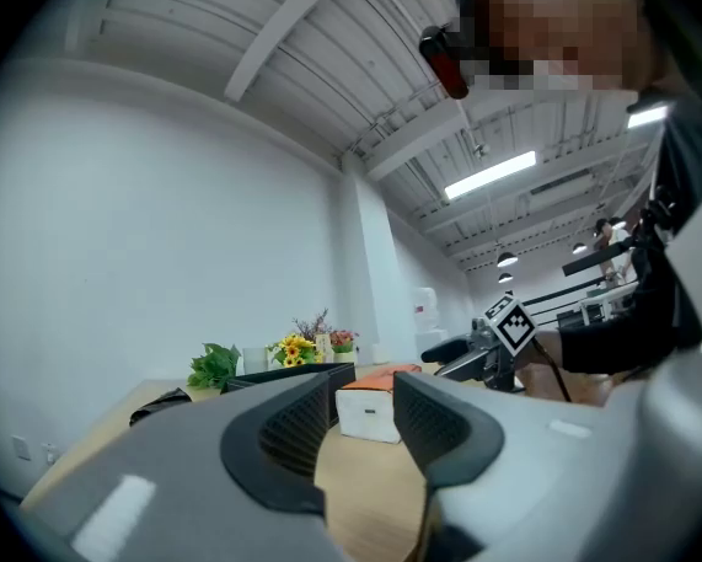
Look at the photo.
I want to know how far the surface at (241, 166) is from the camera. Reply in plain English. Depth: 3.7 feet.
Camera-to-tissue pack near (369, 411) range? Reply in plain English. 0.7 feet, roughly.
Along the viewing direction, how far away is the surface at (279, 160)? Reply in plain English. Maybe 4.6 feet.
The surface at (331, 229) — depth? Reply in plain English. It's about 5.5 feet away.
